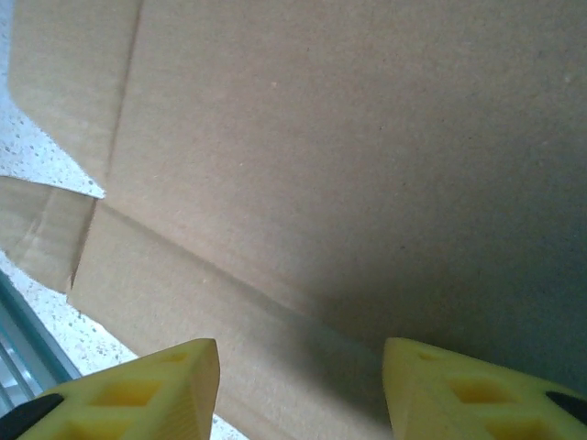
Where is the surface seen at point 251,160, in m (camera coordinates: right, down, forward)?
(-0.017, -0.024, 0.140)

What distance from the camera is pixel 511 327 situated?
96 mm

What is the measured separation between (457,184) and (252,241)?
3.00 inches

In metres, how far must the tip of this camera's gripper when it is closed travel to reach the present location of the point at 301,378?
0.044

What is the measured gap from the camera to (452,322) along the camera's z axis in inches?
4.07

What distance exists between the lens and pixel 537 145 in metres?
0.092

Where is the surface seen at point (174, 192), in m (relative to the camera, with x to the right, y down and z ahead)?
(-0.055, -0.014, 0.164)

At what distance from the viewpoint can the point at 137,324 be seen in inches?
7.13

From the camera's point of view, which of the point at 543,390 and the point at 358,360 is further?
the point at 358,360

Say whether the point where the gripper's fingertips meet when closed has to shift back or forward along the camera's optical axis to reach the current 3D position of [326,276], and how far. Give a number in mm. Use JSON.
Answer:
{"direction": "forward", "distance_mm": 32}

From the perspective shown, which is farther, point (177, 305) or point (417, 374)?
point (177, 305)

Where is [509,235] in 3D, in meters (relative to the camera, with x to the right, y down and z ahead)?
(0.058, 0.003, 0.095)

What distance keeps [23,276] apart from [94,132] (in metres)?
0.129

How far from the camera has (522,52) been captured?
93 millimetres

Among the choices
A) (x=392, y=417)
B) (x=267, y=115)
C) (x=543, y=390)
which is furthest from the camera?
(x=267, y=115)

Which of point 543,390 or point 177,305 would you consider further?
point 177,305

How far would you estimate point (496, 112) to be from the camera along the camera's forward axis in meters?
0.096

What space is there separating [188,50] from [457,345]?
0.155 meters

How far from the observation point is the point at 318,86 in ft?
0.407

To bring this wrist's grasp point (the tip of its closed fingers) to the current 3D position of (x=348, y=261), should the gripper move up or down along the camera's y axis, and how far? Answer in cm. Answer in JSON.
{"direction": "up", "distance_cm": 2.2}

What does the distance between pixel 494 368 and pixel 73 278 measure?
0.222 metres

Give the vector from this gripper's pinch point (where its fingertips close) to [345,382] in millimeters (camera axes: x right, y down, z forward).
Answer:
(16, 20, 29)

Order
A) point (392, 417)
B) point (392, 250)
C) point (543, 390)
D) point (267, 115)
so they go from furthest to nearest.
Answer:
point (267, 115) → point (392, 250) → point (392, 417) → point (543, 390)

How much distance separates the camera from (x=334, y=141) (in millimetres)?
121

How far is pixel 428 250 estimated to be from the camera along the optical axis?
10.6 cm

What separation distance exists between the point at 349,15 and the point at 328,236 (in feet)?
0.241

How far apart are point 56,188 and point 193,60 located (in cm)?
13.1
